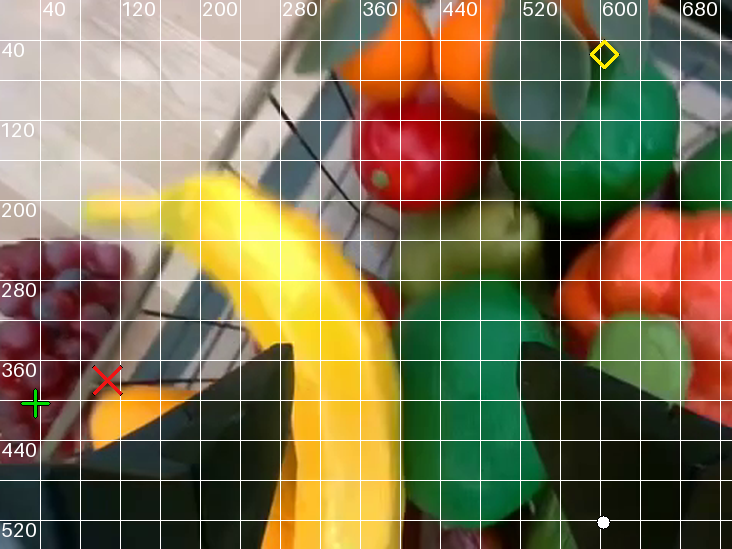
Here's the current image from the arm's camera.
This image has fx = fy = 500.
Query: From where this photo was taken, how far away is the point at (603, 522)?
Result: 3.0 inches.
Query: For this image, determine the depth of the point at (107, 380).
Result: 11.0 inches.
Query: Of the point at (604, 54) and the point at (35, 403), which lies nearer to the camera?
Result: The point at (604, 54).
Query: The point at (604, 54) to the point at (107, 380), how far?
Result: 11.3 inches.
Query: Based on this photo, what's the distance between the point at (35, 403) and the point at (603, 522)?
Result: 10.2 inches.
